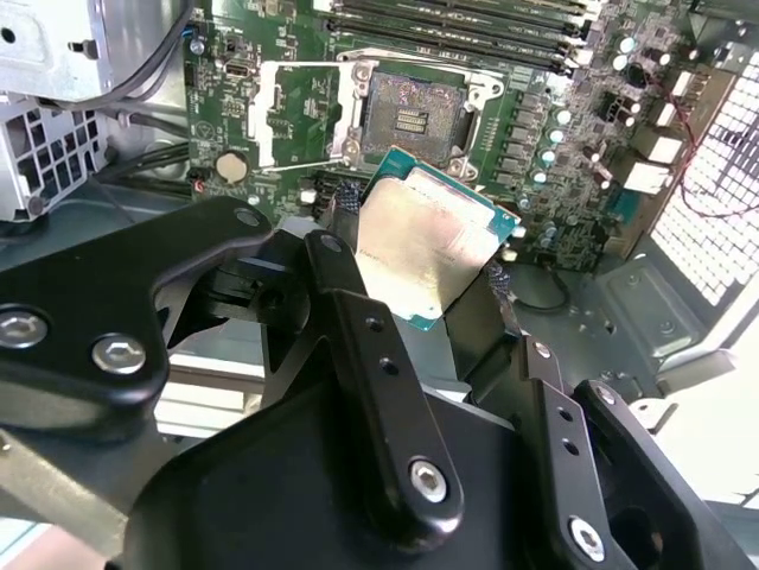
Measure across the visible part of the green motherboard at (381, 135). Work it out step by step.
Actual span ≈ 28.7 cm
Opposite edges: (191, 135), (633, 135)
Apparent span = 633 - 191 = 442 px
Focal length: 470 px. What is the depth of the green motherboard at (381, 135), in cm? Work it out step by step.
Depth = focal length × actual span / apparent span = 470 × 28.7 / 442 = 30.5 cm
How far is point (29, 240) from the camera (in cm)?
27.9
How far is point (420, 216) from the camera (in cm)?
13.9
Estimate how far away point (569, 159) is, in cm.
31.1
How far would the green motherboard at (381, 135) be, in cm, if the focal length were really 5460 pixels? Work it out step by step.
Depth = focal length × actual span / apparent span = 5460 × 28.7 / 442 = 354.5 cm
